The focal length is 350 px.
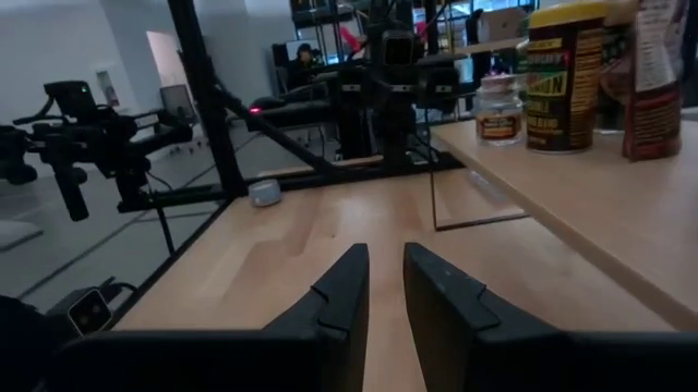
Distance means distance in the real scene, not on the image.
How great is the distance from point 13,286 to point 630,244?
315.4 cm

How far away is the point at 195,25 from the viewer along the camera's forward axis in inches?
26.22

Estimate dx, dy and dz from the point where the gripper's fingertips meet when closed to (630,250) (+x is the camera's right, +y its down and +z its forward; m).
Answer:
(0.113, 0.006, 0.046)

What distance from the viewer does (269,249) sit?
52.8 centimetres

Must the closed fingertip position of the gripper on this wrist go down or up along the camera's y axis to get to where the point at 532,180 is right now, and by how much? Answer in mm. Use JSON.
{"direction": "up", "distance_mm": 30}

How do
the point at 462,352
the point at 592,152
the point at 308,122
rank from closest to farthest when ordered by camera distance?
the point at 462,352
the point at 592,152
the point at 308,122

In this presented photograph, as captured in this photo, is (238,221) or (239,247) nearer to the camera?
(239,247)

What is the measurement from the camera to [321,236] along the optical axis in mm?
544

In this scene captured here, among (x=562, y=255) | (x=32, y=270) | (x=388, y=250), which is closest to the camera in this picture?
(x=562, y=255)

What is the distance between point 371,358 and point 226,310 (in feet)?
0.613

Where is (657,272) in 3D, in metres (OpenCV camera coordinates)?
(0.121, 0.030, 0.139)

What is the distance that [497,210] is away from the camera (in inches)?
20.94

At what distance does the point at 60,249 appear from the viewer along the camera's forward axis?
2.647m

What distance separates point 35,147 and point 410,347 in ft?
2.394

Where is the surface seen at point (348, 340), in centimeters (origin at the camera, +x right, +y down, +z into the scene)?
(-0.1, 2.3, 5.6)

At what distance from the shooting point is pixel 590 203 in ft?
0.663

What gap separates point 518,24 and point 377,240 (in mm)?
2474

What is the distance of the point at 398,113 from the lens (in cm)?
68.2

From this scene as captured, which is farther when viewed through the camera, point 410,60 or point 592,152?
point 410,60

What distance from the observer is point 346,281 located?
0.077m

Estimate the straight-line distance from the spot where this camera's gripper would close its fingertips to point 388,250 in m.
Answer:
0.368

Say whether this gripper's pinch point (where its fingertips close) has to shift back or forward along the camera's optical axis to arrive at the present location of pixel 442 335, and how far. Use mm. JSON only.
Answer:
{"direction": "back", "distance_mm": 37}

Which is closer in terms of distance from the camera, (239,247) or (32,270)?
(239,247)

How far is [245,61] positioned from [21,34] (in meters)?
2.129

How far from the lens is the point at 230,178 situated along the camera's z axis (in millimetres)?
767

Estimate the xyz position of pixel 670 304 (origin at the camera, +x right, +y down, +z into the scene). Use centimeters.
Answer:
(11.4, 3.9, 12.6)

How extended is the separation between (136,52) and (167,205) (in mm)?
4366
